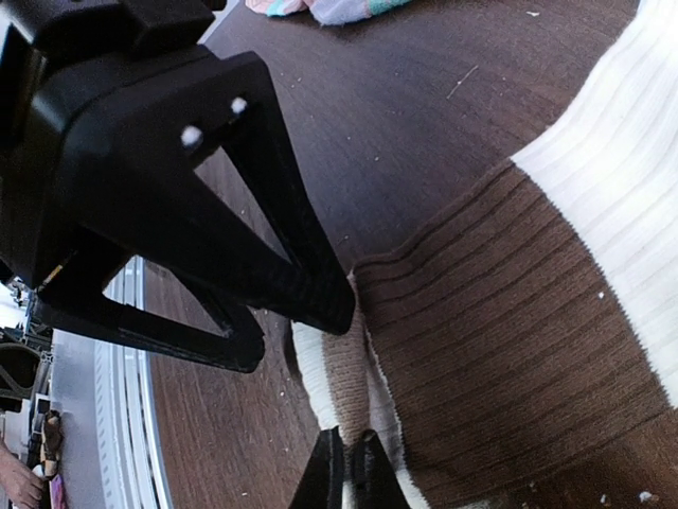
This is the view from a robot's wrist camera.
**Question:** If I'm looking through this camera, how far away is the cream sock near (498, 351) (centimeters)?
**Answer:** Somewhere near 8.3 centimeters.

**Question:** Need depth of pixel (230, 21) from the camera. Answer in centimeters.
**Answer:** Roughly 40.8 centimeters.

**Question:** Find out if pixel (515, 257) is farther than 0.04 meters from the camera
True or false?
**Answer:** true

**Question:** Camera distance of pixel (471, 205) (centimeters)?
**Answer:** Looks like 10.2 centimeters.

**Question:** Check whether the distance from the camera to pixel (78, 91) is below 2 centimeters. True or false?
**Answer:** false

